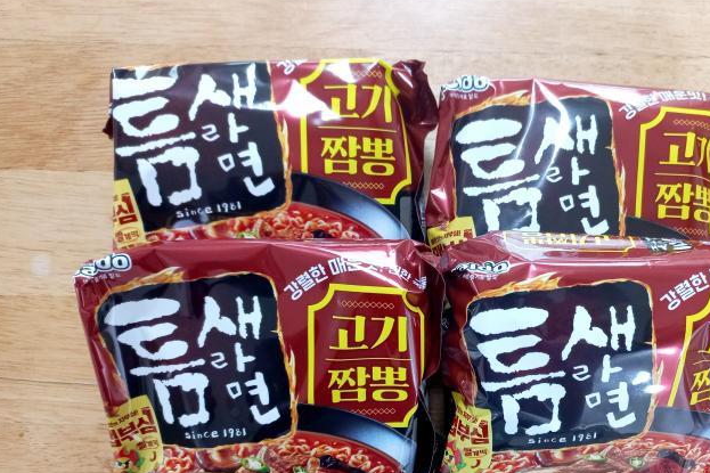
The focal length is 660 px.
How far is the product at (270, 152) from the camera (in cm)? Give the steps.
Opposite edges: (104, 132), (437, 123)
Real size ~ 15.6 cm
Size in the image = sqrt((437 - 104)**2 + (132 - 123)**2) = 333 px
Depth = focal length * real size / size in the image = 660 * 15.6 / 333 = 30.9 cm
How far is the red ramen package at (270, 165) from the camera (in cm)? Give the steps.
Opposite edges: (103, 130), (437, 122)
Real size ~ 15.7 cm
Size in the image = sqrt((437 - 103)**2 + (130 - 122)**2) = 334 px
Depth = focal length * real size / size in the image = 660 * 15.7 / 334 = 31.0 cm
